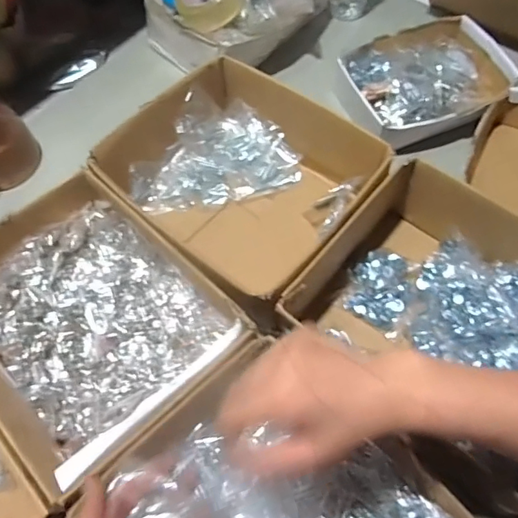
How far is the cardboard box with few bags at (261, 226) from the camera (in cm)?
66.8
